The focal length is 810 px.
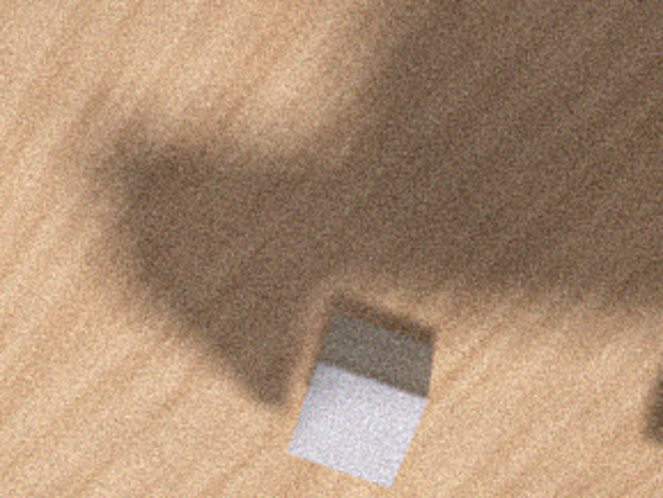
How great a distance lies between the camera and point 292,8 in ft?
0.404

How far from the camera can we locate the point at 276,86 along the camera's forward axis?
128 millimetres

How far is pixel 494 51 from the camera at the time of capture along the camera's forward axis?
120 millimetres

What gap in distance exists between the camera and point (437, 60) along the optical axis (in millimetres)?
122

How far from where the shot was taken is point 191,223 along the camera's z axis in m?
0.140

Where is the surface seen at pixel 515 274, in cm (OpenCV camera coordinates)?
(3.1, 0.4, 13.3)

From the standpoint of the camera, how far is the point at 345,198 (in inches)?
5.24

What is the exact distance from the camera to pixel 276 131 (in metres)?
0.131

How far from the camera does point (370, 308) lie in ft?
0.460
